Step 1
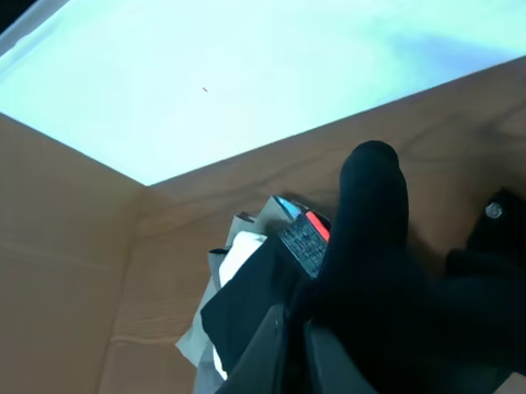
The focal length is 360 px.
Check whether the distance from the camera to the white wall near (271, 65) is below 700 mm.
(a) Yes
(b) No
a

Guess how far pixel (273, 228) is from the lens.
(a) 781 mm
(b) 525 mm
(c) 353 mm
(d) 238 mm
b

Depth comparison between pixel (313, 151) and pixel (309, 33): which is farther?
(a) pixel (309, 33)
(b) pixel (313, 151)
b

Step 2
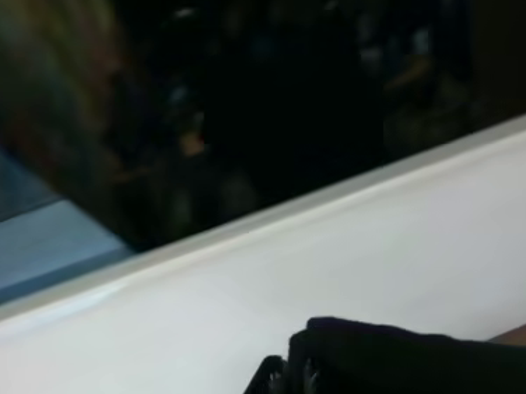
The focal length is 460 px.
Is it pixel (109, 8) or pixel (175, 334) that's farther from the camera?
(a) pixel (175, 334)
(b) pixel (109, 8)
a

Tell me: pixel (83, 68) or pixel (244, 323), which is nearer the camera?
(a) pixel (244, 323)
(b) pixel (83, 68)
b

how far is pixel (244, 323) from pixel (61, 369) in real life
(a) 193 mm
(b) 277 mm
b

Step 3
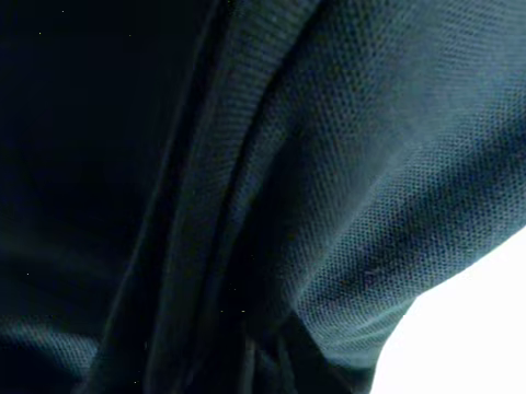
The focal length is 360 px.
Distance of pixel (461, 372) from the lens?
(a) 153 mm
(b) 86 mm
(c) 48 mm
a

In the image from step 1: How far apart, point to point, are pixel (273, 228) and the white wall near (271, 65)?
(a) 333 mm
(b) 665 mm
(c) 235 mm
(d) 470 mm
c

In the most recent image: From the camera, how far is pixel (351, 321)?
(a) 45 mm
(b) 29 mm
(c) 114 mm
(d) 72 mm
c

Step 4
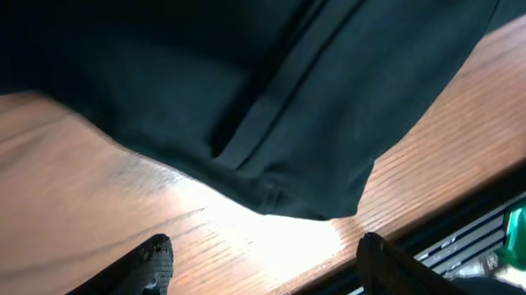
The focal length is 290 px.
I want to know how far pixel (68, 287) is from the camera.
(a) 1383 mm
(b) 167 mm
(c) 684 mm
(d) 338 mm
b

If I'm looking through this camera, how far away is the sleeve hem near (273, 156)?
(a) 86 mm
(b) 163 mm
b

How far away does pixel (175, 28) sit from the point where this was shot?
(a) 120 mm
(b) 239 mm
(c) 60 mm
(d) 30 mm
a

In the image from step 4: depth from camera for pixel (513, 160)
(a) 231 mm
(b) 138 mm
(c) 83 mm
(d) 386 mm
a

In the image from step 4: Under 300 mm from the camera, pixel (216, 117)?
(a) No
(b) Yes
b

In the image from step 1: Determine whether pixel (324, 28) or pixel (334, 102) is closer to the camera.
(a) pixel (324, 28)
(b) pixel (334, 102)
a

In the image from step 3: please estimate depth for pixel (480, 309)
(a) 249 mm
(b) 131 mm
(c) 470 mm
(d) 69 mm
b

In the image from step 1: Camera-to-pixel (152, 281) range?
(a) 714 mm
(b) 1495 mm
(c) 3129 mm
a

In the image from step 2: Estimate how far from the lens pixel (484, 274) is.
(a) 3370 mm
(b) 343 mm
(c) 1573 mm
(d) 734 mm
d

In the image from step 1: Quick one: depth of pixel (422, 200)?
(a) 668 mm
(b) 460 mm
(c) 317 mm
b

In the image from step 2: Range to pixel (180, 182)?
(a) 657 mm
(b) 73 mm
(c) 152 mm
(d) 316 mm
a

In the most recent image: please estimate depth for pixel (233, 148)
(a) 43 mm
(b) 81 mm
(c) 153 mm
c

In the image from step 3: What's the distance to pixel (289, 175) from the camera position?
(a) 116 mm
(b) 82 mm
b

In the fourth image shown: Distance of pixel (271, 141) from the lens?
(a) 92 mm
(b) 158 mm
b

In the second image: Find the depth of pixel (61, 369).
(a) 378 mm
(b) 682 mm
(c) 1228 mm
b

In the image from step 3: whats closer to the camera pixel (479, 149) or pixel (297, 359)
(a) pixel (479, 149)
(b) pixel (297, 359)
b

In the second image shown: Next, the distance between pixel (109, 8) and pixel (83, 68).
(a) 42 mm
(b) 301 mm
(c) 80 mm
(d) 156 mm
c

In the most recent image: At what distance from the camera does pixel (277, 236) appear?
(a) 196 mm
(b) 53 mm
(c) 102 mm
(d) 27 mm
a

